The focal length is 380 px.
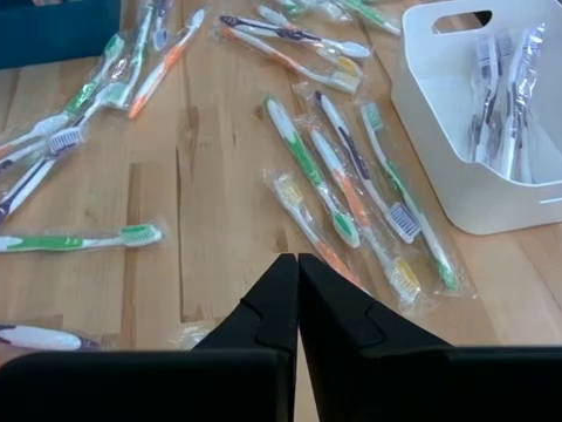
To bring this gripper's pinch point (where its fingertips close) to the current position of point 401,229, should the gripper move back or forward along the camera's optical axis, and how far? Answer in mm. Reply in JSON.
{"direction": "forward", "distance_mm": 185}

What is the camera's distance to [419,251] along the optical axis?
293 millimetres

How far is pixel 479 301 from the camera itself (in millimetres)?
279

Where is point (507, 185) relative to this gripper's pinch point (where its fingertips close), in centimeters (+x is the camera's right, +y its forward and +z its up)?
(13.7, 13.5, 3.3)

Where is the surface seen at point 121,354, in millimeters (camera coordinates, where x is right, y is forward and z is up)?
(-15, 35, -13)

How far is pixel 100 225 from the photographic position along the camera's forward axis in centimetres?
31.4

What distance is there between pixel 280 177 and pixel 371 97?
13.3 centimetres

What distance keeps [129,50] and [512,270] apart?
42.9cm

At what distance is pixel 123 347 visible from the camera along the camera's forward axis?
26.3cm

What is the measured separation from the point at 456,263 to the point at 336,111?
0.173 m

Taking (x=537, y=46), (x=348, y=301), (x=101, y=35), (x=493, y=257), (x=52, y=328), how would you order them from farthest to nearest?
(x=101, y=35) > (x=537, y=46) > (x=493, y=257) > (x=52, y=328) > (x=348, y=301)

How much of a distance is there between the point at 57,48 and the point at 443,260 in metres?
0.444

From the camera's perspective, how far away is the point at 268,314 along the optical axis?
0.229 ft

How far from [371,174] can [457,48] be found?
15.9 centimetres

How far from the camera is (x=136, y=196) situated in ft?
1.079

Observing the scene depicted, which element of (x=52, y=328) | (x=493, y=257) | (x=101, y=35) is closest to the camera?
(x=52, y=328)

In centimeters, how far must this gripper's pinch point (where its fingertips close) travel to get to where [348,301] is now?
3.5

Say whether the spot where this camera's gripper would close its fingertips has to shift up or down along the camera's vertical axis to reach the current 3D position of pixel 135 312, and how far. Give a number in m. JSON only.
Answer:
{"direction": "down", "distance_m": 0.057}

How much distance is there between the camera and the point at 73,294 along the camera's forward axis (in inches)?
11.15

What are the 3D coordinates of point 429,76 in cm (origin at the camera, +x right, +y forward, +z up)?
(15.1, 39.2, 13.7)

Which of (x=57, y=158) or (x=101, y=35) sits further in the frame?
(x=101, y=35)

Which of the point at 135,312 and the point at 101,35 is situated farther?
the point at 101,35

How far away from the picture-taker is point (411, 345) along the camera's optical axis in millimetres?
60

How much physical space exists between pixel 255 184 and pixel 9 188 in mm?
219

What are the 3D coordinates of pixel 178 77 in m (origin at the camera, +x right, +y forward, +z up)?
(-0.111, 0.406, 0.143)

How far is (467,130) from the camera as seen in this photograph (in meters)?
0.358

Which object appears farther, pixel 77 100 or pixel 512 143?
pixel 77 100
